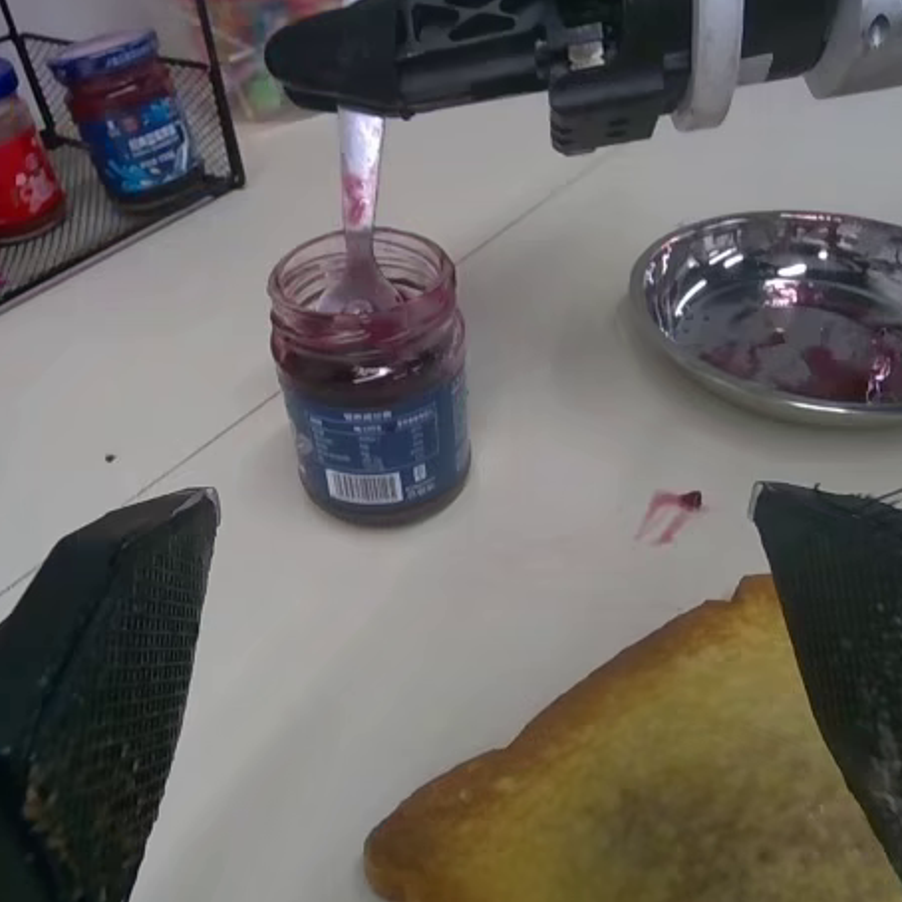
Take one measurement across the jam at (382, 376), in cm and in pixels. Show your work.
Actual span ≈ 5.2 cm
Edges: (280, 381), (463, 373)
Apparent span = √((463 - 280)² + (381 - 373)²) = 183 px
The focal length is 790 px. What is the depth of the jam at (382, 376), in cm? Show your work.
Depth = focal length · actual span / apparent span = 790 · 5.2 / 183 = 22.4 cm
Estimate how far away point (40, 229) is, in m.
0.427
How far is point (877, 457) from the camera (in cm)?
26.1
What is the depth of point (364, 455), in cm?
22.9
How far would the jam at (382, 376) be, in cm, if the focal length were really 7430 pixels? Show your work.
Depth = focal length · actual span / apparent span = 7430 · 5.2 / 183 = 211.1 cm
